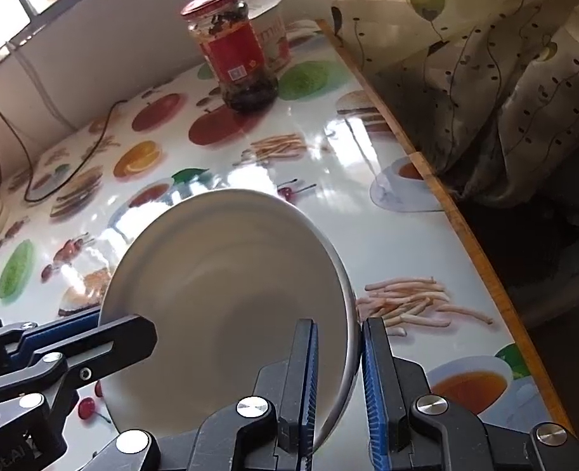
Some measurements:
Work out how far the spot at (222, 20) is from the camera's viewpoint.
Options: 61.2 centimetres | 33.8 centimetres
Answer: 33.8 centimetres
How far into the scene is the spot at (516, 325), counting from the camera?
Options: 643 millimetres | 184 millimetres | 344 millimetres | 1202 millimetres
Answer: 184 millimetres
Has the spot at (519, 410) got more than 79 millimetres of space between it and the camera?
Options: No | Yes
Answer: Yes
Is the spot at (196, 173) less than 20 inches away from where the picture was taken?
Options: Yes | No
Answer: Yes
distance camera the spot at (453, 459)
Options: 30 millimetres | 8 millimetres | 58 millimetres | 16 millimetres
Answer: 58 millimetres
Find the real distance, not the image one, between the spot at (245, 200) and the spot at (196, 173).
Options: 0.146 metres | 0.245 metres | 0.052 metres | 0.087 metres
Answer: 0.245 metres
